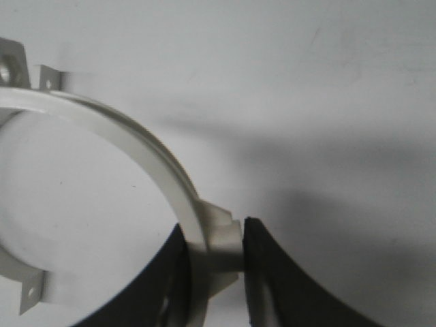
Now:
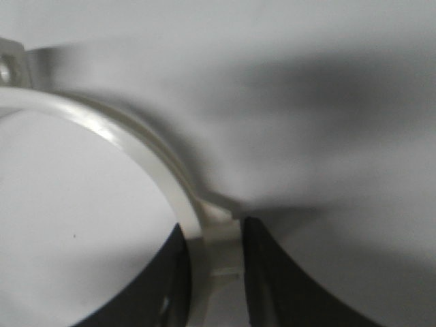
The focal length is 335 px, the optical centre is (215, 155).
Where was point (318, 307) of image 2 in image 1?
on the gripper
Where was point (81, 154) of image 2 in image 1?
[76, 137]
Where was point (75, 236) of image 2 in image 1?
[61, 184]
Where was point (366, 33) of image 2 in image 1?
[241, 100]
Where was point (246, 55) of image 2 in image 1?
[178, 99]
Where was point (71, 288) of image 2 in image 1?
[52, 216]
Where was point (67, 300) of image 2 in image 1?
[47, 223]
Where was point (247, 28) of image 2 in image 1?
[181, 85]
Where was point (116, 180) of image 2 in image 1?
[92, 155]
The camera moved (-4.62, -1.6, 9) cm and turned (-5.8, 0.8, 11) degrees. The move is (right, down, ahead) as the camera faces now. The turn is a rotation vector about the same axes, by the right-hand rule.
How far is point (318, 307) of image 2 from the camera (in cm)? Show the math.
Same point in image 1: it moves with the camera, so can't triangulate
Depth by eye: about 6.6 cm
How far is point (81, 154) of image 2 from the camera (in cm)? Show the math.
Same point in image 1: (76, 137)
Lens distortion: small
Corrected for the turn = (76, 137) rotated by (5.8, -0.8, -11) degrees = (65, 130)
Disparity in y = 130 - 154 = -24 px
Pixels from centre = 130 - 155 = -25 px
Depth = (focal length * move down - pixels from centre * move ahead) / disparity = (335 * (-1.6) - (-25) * 9) / (-24) = (-536 - (-225)) / (-24) = -311 / (-24) = 13.0 cm
